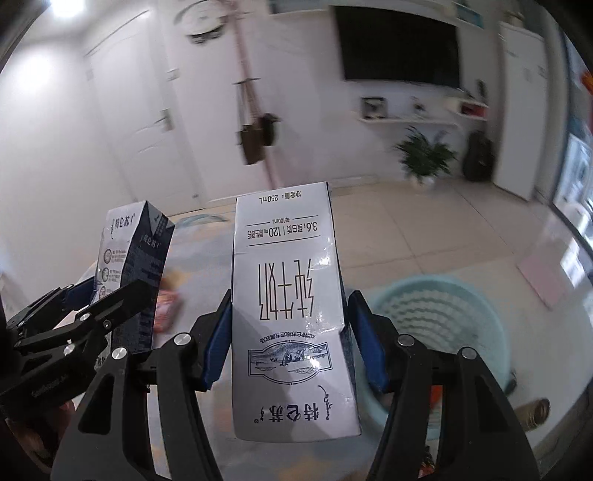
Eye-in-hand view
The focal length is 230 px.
A string stretched from the spot at pixel (x=102, y=246) to the pale blue waste basket seen at (x=441, y=315) would measure 50.8 cm.
The Euclidean distance from the spot at pixel (x=185, y=419) to the spot at pixel (x=451, y=304) measures 43.5 cm.
The distance from the camera to the spot at pixel (x=102, y=246) is 13.1 cm.
